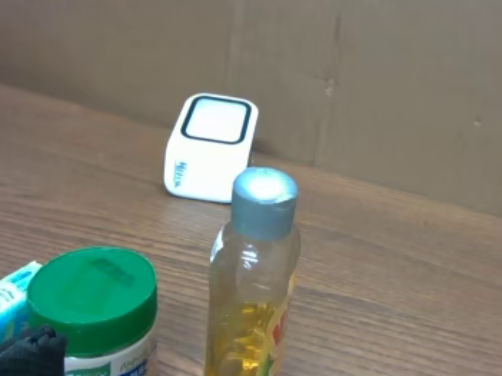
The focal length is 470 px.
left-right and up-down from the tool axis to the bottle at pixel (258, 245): left: 2.4 cm, then down: 4.6 cm
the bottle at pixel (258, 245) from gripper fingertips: 12.4 cm
